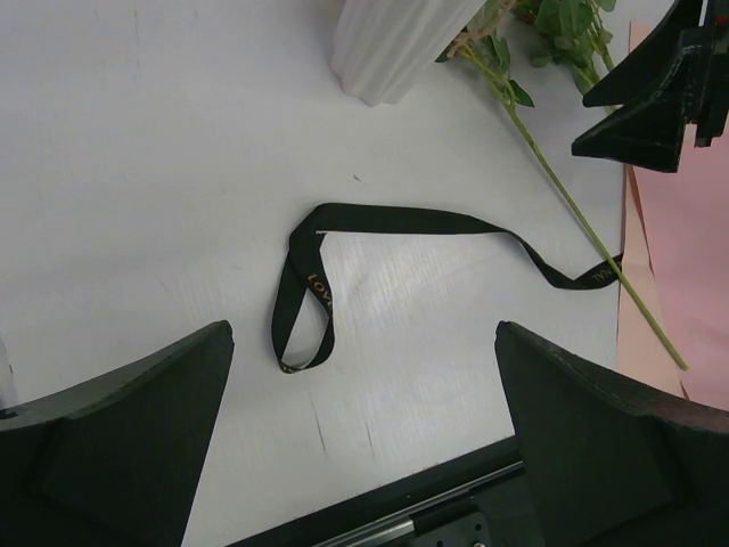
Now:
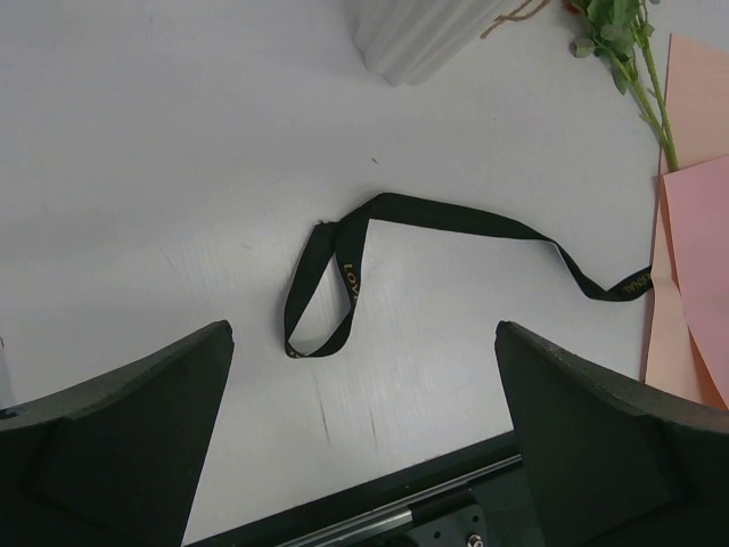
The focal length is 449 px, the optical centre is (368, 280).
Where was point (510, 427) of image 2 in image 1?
[511, 433]
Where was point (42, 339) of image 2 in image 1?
[48, 363]
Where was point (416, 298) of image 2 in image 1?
[405, 308]
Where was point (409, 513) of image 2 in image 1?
[410, 523]
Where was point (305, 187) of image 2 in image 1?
[291, 208]
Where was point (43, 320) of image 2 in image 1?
[49, 346]
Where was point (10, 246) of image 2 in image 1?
[17, 278]
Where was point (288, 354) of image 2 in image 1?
[282, 370]
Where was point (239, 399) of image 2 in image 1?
[236, 414]
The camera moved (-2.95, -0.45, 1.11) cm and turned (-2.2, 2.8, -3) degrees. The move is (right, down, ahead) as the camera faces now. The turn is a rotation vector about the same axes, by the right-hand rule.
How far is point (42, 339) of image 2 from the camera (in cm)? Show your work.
Same point in image 1: (48, 363)
Lens distortion: small
With the camera's turn undone = (48, 363) rotated by (2.2, -2.8, 3) degrees = (12, 330)
Shift in x = 12 - 42 = -30 px
Pixels from centre = 12 - 368 = -356 px
Depth = (focal length * move right - pixels from centre * move ahead) / shift = (449 * (-2.95) - (-356) * 1.11) / (-30) = (-1324.55 - (-395.16)) / (-30) = -929.39 / (-30) = 31.0 cm
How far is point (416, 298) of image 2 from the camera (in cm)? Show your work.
Same point in image 1: (405, 308)
Lens distortion: small
With the camera's turn undone = (405, 308) rotated by (2.2, -2.8, 3) degrees = (382, 292)
Shift in x = 382 - 416 = -34 px
Pixels from centre = 382 - 368 = 14 px
Depth = (focal length * move right - pixels from centre * move ahead) / shift = (449 * (-2.95) - 14 * 1.11) / (-34) = (-1324.55 - 15.54) / (-34) = -1340.09 / (-34) = 39.4 cm
